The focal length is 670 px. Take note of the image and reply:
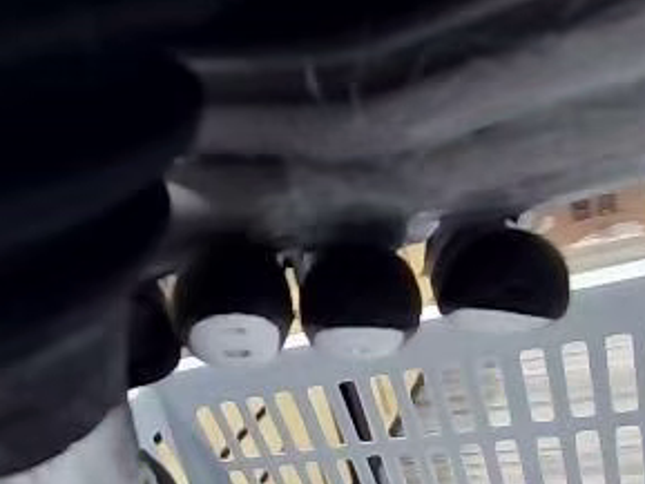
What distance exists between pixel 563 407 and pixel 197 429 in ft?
0.561

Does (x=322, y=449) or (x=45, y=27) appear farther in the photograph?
(x=322, y=449)

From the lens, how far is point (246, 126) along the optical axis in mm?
86

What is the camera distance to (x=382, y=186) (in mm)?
93

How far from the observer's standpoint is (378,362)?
0.294 m

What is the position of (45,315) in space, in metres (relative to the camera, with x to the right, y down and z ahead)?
(-0.025, 0.006, 0.059)

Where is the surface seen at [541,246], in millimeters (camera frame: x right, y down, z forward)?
(33, 1, 109)

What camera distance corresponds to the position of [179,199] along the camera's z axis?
9.9cm

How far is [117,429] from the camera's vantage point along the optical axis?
81 mm

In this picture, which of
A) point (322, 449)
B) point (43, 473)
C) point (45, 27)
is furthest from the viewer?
point (322, 449)

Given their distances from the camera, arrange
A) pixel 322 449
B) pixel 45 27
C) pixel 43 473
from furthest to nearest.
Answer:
pixel 322 449, pixel 43 473, pixel 45 27

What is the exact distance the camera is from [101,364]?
69 millimetres

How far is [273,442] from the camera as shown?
0.345 metres

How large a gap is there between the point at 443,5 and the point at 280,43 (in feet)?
0.057

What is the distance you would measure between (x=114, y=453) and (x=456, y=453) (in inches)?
9.85

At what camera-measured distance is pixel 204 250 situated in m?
0.106

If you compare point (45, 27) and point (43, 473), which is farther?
point (43, 473)

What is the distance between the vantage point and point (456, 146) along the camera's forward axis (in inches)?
3.42

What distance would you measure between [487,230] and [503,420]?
22.0cm

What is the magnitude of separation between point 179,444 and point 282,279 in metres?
0.259

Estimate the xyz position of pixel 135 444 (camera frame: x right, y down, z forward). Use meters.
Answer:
(-0.026, 0.028, 0.089)
